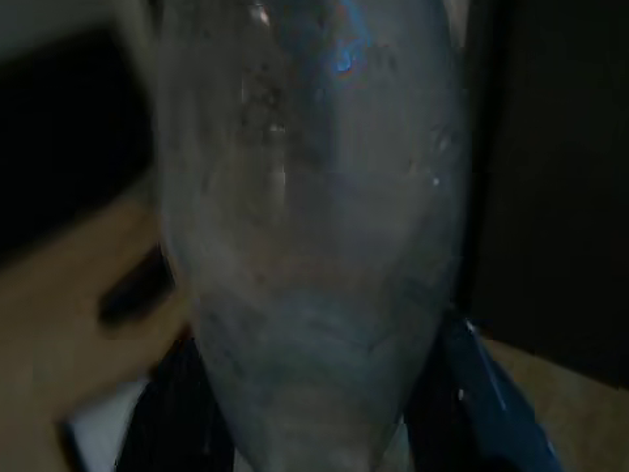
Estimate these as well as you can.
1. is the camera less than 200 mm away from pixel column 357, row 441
Yes.
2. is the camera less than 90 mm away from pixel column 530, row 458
Yes.
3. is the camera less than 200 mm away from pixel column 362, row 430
Yes.
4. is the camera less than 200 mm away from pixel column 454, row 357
Yes.
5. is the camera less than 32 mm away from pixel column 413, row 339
No.
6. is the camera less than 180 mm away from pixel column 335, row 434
Yes.
